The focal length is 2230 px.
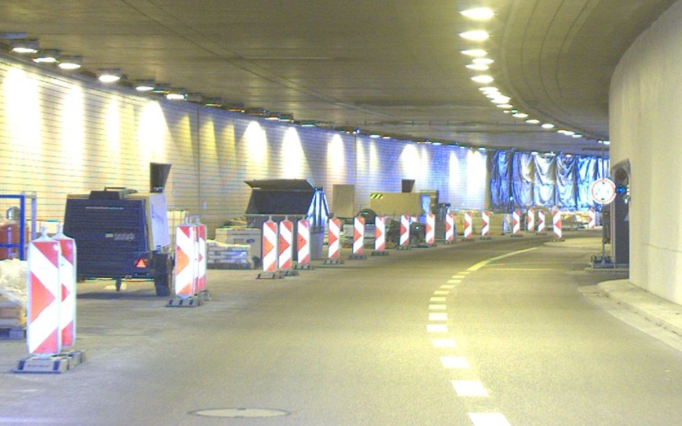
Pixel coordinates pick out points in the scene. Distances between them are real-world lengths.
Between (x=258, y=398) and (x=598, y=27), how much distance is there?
20364mm

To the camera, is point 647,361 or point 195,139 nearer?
point 647,361

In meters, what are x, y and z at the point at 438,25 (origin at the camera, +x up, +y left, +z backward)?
(3.05, -1.60, -36.66)

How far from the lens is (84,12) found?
3487 cm

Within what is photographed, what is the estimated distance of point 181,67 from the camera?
49193mm

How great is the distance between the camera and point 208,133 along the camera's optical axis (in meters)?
62.6

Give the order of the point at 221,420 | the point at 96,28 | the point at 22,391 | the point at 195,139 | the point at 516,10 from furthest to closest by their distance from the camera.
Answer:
1. the point at 195,139
2. the point at 96,28
3. the point at 516,10
4. the point at 22,391
5. the point at 221,420

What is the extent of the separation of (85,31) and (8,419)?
78.1 ft

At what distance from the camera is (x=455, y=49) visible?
4286cm

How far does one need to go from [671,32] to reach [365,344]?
44.7ft

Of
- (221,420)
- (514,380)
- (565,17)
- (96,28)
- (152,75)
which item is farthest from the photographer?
(152,75)

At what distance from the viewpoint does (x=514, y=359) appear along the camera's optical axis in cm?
2176

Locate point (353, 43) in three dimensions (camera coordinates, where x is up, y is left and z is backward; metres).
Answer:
(3.13, -0.23, -41.76)

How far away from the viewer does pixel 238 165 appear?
67236 mm

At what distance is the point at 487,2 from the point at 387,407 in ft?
50.5

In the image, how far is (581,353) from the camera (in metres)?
23.0

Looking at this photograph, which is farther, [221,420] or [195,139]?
[195,139]

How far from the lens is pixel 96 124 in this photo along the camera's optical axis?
48866mm

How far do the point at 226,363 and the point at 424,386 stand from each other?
2.89 metres

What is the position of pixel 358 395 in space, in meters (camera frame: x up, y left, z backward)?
(-1.44, -0.14, -17.77)

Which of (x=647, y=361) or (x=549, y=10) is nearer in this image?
(x=647, y=361)

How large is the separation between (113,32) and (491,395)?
2182 cm

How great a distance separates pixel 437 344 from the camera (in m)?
24.1
